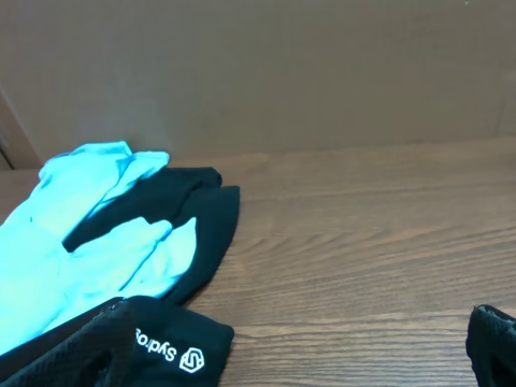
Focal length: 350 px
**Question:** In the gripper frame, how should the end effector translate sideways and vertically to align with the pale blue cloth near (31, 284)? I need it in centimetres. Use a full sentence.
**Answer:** The alignment correction needed for the pale blue cloth near (31, 284) in the gripper's own frame is 26.5 cm to the left and 15.4 cm down.

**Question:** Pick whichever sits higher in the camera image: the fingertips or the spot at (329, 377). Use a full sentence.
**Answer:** In the camera image, the fingertips appear higher than the spot at (329, 377).

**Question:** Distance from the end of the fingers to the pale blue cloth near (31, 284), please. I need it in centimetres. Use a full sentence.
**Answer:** The distance from the fingertips to the pale blue cloth near (31, 284) is 36.1 cm.

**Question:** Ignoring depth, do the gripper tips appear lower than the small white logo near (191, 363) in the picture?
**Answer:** Nope.

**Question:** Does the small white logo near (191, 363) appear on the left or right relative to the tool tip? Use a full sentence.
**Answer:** To bring the tool in line with the small white logo near (191, 363), nudge it left.

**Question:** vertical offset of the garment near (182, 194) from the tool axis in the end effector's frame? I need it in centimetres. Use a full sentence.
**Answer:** The up/down move of the end effector in its own frame that lines it up with the garment near (182, 194) is 13.9 cm down.

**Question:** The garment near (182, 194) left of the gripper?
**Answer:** yep

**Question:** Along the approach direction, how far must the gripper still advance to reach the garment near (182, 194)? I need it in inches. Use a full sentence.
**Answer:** The forward distance from the fingertips along the gripper's pointing direction to the garment near (182, 194) is 14.1 in.

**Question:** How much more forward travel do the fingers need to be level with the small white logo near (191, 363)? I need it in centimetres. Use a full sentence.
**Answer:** Looking down the gripper's axis, the fingertips are behind the small white logo near (191, 363) by 10.2 cm.

